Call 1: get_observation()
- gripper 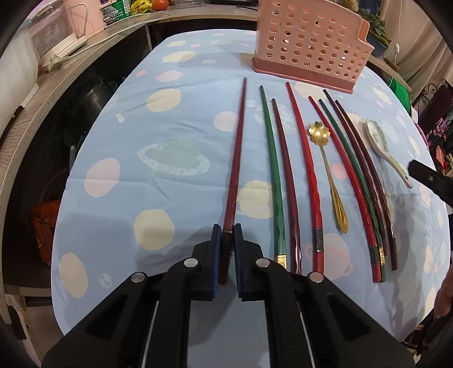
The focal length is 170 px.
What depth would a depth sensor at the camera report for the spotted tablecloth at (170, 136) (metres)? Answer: 0.163
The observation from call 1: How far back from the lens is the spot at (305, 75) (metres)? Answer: 0.209
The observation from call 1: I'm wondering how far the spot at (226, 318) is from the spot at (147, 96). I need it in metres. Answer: 0.255
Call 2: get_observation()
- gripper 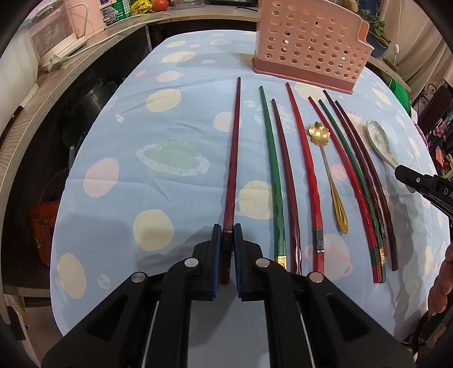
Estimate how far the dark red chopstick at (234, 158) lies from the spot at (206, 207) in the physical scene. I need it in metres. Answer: 0.049
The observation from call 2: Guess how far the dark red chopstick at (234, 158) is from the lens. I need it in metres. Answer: 0.152
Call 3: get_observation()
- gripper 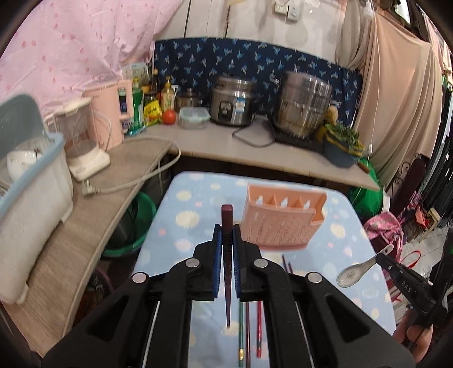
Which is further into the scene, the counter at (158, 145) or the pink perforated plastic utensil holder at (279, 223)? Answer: counter
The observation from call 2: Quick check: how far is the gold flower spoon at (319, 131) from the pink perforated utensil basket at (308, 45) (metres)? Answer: 0.132
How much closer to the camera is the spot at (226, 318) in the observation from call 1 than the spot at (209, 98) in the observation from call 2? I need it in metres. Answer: 0.089
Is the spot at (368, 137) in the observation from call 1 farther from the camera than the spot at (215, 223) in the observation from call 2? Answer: Yes
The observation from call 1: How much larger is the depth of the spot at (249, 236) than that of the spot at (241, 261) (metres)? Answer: 0.044
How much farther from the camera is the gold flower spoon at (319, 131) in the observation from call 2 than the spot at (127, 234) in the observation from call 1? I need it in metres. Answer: 0.040
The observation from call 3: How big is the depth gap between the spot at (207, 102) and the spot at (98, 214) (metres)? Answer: 0.730
